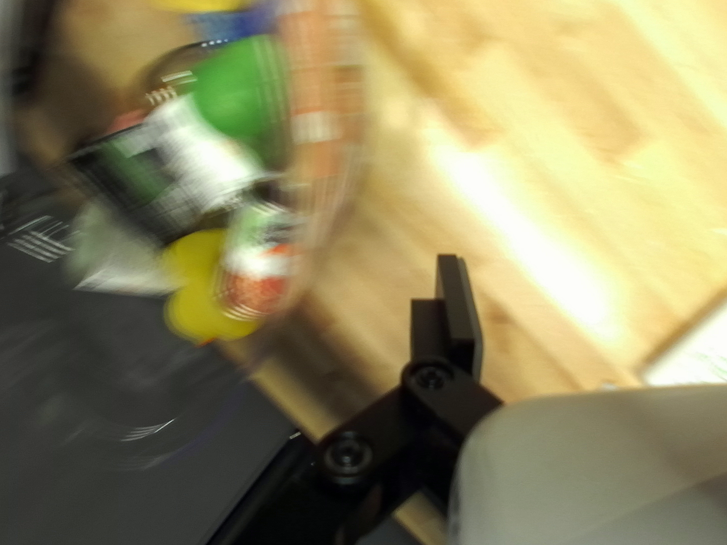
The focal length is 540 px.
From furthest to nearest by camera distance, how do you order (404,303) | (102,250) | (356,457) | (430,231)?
(404,303) > (430,231) > (102,250) > (356,457)

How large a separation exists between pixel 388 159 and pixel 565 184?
0.148 m

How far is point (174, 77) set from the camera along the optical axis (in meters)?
0.395

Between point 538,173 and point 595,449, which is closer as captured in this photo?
point 595,449

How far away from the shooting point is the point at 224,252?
0.424 m

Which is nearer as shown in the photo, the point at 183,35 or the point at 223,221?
the point at 223,221

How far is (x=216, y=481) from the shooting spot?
0.583 metres

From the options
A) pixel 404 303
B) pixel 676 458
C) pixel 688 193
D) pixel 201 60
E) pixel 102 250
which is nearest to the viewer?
pixel 676 458

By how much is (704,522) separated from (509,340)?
0.439 m

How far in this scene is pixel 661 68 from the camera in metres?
0.359

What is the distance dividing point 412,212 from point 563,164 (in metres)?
0.133

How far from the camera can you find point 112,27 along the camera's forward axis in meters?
0.518

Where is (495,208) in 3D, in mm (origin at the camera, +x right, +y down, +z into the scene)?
(110, -53, 442)

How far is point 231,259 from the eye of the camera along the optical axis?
0.370 m

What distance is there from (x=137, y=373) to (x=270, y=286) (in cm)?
18.0

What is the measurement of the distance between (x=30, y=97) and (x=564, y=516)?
2.234ft

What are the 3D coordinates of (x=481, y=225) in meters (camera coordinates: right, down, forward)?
(0.101, -0.040, 0.453)

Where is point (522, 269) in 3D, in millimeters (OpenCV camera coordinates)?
(137, -2, 454)

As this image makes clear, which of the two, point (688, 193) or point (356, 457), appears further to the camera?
point (688, 193)

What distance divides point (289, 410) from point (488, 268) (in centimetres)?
30.8

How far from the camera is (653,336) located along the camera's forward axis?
0.432 meters

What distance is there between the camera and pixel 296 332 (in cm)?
58.2

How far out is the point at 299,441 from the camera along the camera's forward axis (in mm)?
653
